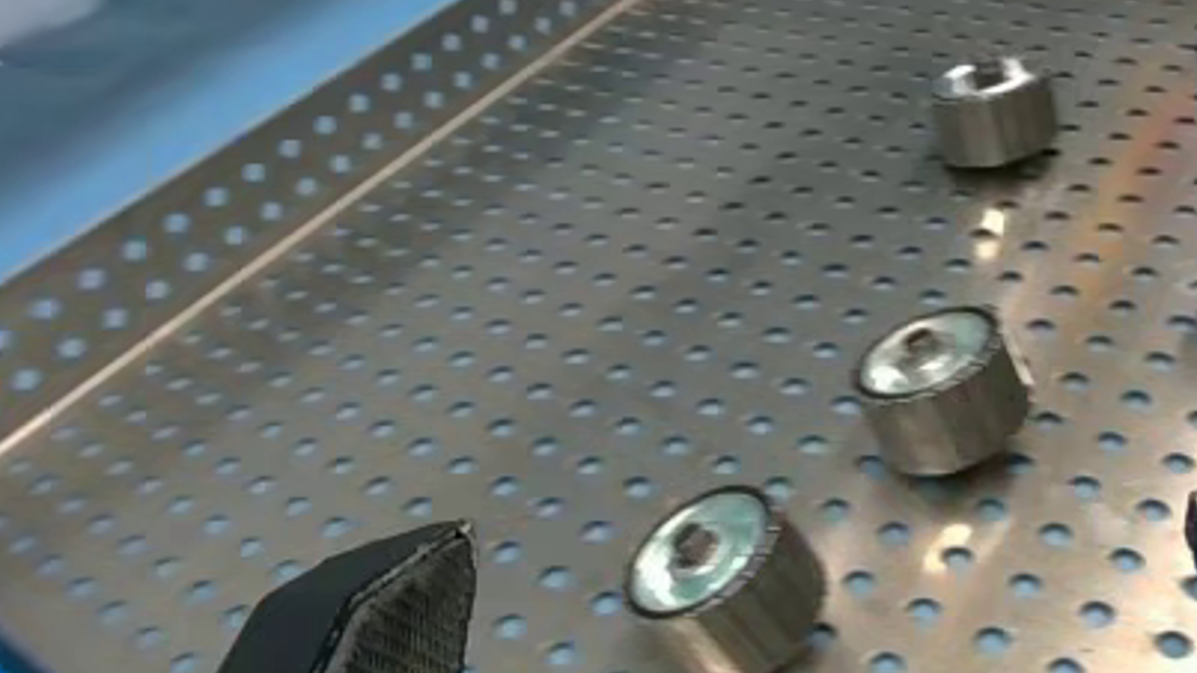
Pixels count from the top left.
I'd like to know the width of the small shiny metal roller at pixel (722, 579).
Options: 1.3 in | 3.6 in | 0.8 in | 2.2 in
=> 1.3 in
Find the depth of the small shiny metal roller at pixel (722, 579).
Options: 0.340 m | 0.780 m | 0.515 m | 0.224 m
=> 0.224 m
